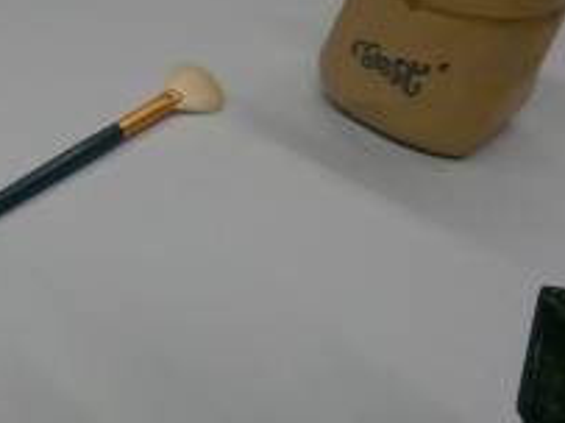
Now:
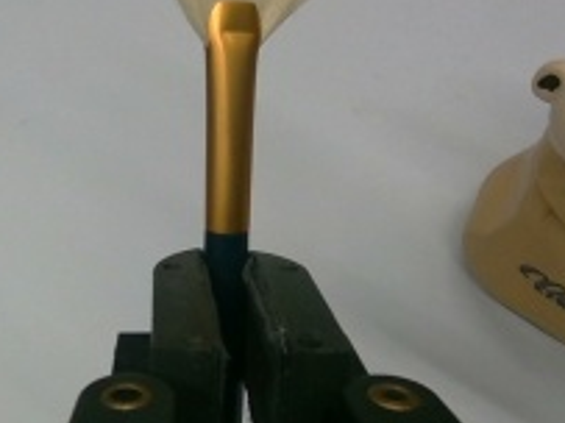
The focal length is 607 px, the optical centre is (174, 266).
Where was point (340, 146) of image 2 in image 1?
[242, 33]
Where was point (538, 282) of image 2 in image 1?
[363, 54]
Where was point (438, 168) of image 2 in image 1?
[315, 51]
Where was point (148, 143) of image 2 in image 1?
[91, 19]
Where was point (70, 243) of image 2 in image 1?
[7, 60]
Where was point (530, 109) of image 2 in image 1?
hidden
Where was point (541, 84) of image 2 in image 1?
out of view
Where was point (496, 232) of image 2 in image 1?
[338, 30]
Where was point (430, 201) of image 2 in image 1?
[304, 65]
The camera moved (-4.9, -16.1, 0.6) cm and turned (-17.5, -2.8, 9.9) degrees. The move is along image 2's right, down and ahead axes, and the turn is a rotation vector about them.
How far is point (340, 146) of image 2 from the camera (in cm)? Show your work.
Match in image 1: (242, 33)
Lens distortion: small
With the camera's turn undone = (242, 33) rotated by (17.5, 2.8, -9.9) degrees = (221, -232)
Shift in y = -232 - 146 = -378 px
Pixels from centre = -232 - 266 = -498 px
Depth = (focal length * move down - pixels from centre * move ahead) / shift = (607 * (-16.1) - (-498) * 0.6) / (-378) = (-9772.7 - (-298.8)) / (-378) = -9473.9 / (-378) = 25.1 cm
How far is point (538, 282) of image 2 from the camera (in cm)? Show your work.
Match in image 1: (363, 54)
Lens distortion: small
With the camera's turn undone = (363, 54) rotated by (17.5, 2.8, -9.9) degrees = (370, -235)
Shift in y = -235 - 282 = -517 px
Pixels from centre = -235 - 266 = -501 px
Depth = (focal length * move down - pixels from centre * move ahead) / shift = (607 * (-16.1) - (-501) * 0.6) / (-517) = (-9772.7 - (-300.6)) / (-517) = -9472.1 / (-517) = 18.3 cm
